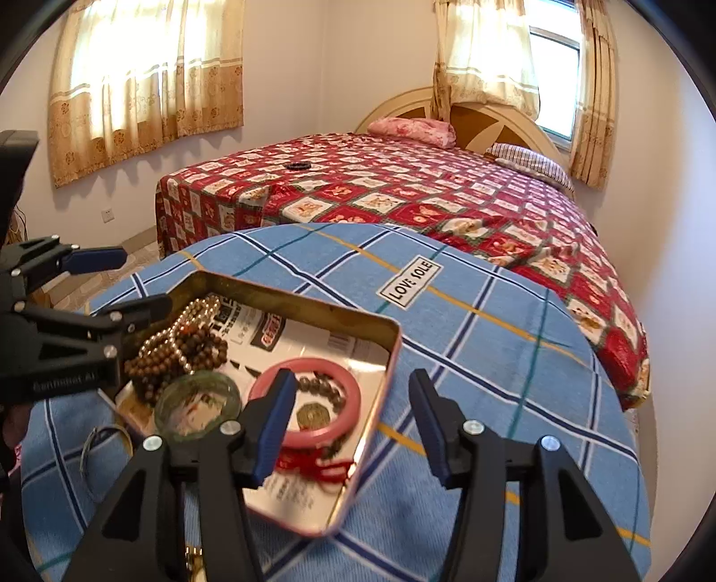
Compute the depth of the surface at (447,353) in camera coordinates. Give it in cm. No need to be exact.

Roughly 23 cm from the viewpoint.

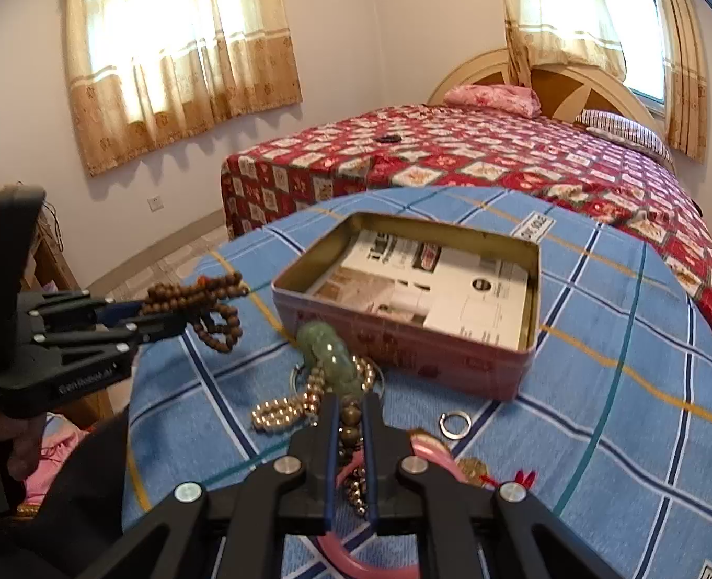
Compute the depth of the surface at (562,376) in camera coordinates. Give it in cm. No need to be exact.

Roughly 20 cm from the viewpoint.

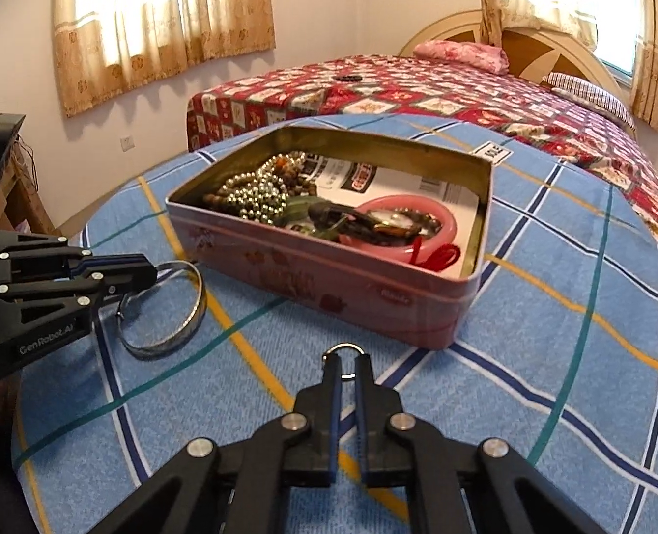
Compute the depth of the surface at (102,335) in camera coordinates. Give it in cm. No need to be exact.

Roughly 15 cm from the viewpoint.

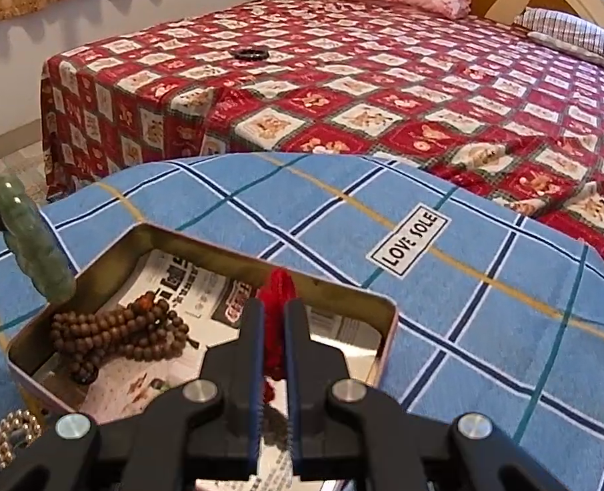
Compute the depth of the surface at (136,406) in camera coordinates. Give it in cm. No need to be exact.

Roughly 22 cm from the viewpoint.

